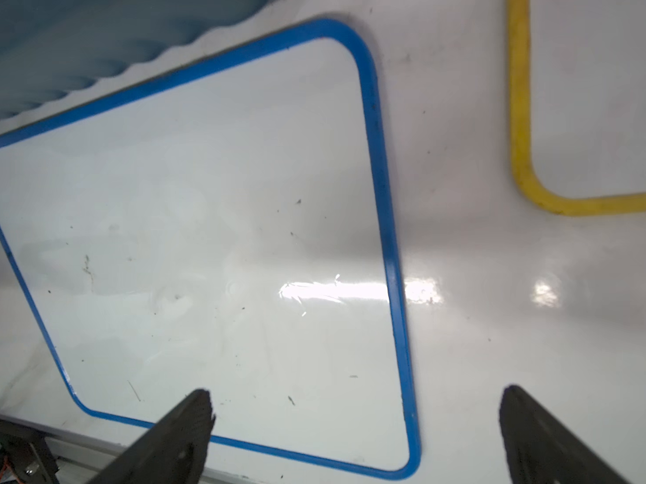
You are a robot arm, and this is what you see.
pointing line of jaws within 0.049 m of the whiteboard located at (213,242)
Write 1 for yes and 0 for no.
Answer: 0
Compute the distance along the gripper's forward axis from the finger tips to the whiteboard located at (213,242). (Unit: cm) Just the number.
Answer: 9
